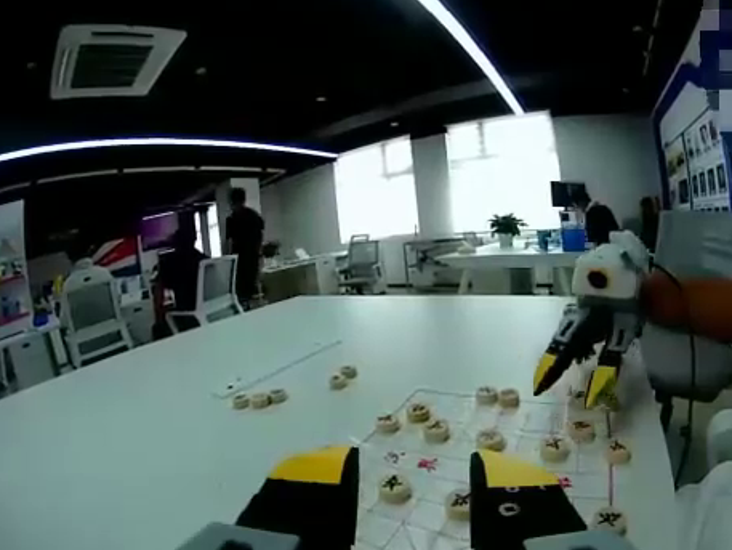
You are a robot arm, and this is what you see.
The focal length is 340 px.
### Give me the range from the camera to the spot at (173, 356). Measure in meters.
0.7

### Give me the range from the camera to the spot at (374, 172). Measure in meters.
5.6

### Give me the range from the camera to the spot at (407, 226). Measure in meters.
5.3

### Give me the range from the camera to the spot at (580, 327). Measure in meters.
0.3

